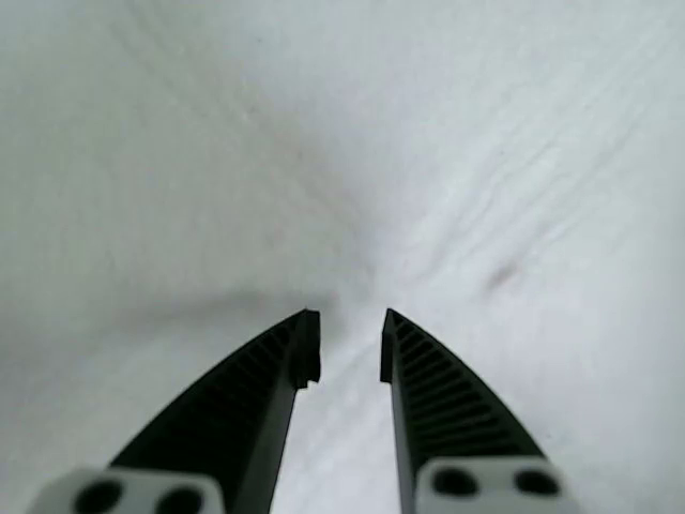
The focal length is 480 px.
From this vantage point, how far off is the spot at (x=225, y=61) in inches? Leave out the unit. -> 5.3
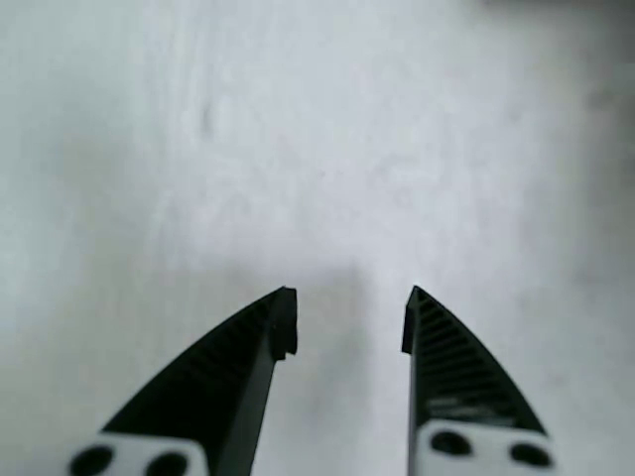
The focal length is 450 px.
From this vantage point, how far off is the spot at (x=380, y=384) in inches? Leave out the unit. -> 5.6
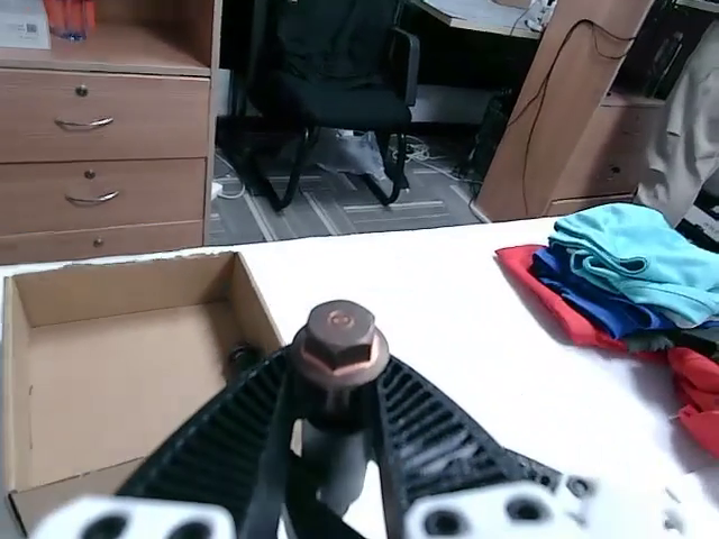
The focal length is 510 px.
From this vantage point, how far off is the spot at (x=537, y=199) in inches? Leave out the unit. -> 77.3
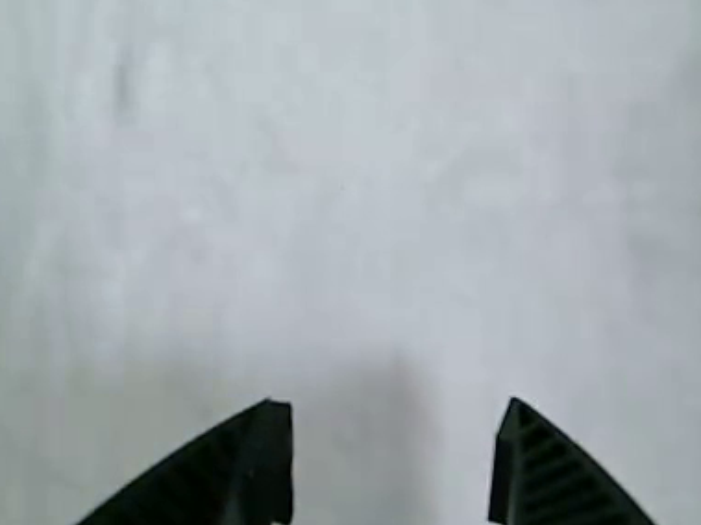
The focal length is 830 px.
From this vantage point, how far off is the spot at (x=278, y=12) in inches? Leave out the unit. -> 6.7
